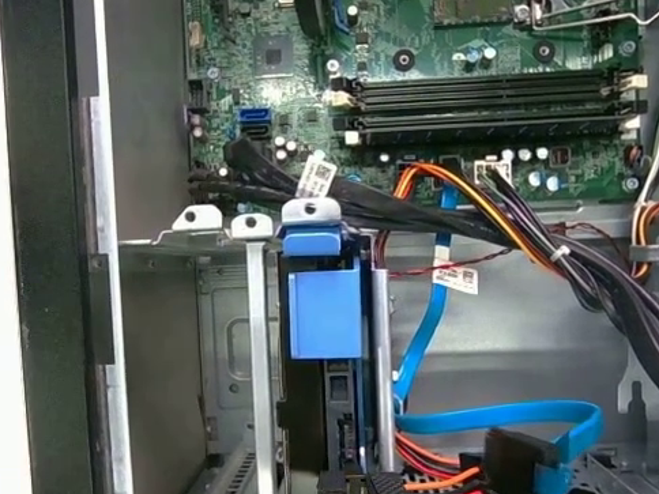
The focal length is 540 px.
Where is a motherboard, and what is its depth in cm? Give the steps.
Position in the image: (377, 64)
Edge pixels: (189, 78), (644, 78)
Size in pixels = 644 - 189 = 455 px
True size ≈ 23.9 cm
Depth = focal length × true size / size in pixels = 540 × 23.9 / 455 = 28.4 cm
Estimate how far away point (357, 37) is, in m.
0.296
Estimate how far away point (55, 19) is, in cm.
14.7
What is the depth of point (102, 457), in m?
0.155
